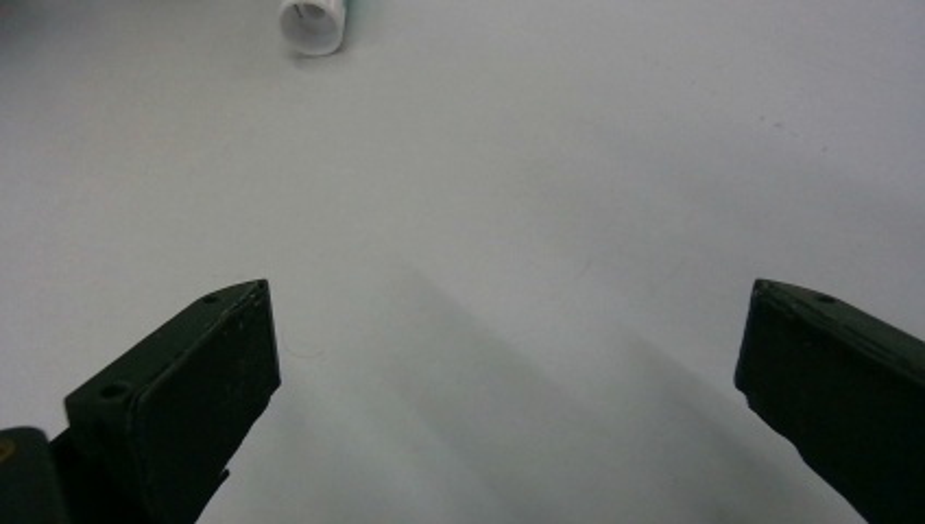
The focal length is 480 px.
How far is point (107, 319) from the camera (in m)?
0.147
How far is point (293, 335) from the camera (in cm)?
13.6
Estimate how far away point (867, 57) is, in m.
0.160
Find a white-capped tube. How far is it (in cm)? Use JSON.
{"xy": [317, 40], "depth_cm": 19.2}
